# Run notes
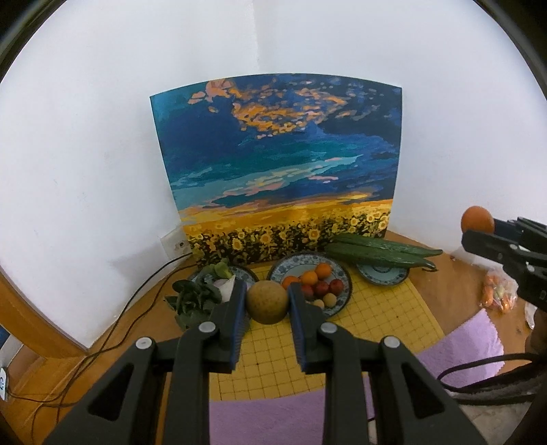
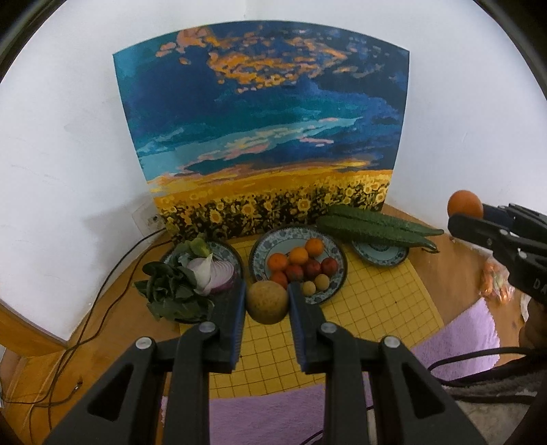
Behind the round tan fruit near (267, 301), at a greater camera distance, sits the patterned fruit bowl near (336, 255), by 26.9 centimeters.
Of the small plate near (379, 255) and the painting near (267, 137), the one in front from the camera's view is the painting.
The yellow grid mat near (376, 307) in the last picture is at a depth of 31.0 centimeters.
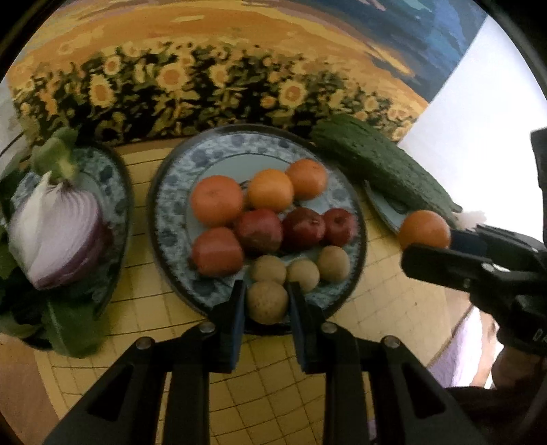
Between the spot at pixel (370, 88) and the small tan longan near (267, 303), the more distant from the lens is the spot at pixel (370, 88).
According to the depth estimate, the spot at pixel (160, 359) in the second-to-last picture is 6.2 centimeters from the camera.
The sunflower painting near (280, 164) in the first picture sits 36.6 centimeters from the camera.
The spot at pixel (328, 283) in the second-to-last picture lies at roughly 32.6 centimeters from the camera.
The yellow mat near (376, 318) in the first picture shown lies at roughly 34.0 centimeters from the camera.
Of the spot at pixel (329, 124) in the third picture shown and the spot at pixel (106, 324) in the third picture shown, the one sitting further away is the spot at pixel (329, 124) in the third picture shown.
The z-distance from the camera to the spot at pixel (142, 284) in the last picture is 12.1 centimeters.
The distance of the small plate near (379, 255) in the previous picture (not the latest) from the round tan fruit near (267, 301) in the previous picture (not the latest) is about 35.8 centimeters.
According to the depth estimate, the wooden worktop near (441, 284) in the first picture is 36.5 centimeters from the camera.
